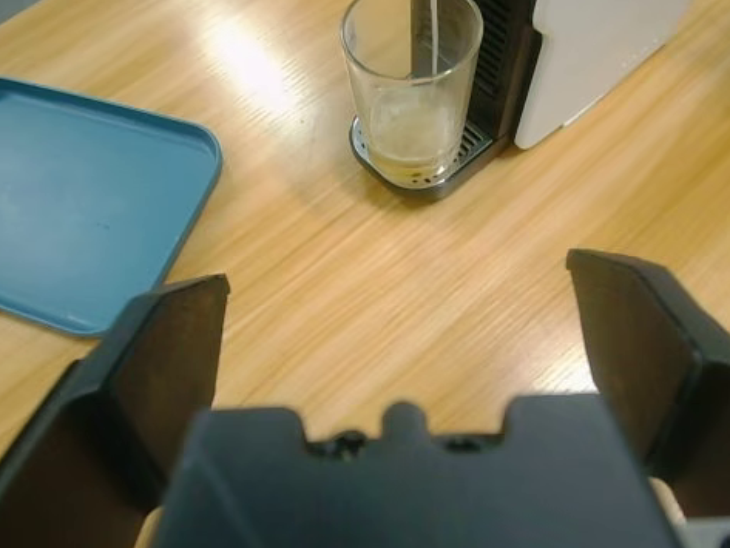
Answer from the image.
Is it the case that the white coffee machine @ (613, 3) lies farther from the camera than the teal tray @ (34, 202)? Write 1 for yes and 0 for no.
0
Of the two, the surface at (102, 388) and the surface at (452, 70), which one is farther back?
The surface at (452, 70)
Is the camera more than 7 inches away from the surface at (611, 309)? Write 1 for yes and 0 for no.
0
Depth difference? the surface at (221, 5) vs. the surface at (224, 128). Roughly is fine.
2 inches
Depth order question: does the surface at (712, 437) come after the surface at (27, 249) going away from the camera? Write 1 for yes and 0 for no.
0
